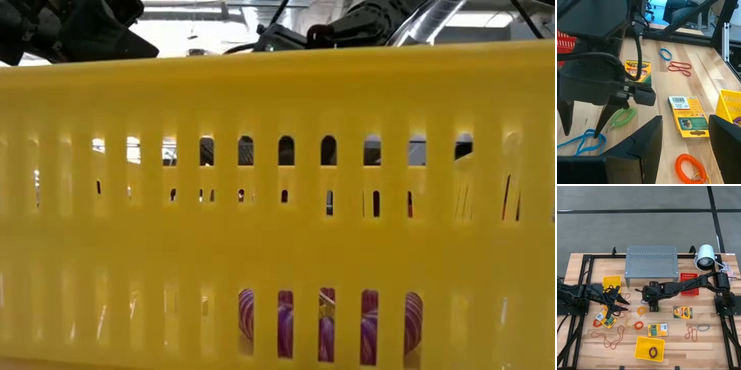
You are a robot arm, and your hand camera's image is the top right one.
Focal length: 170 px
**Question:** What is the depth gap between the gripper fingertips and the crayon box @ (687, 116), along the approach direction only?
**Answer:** 8.4 inches.

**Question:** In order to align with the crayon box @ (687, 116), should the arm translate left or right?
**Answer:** Right.

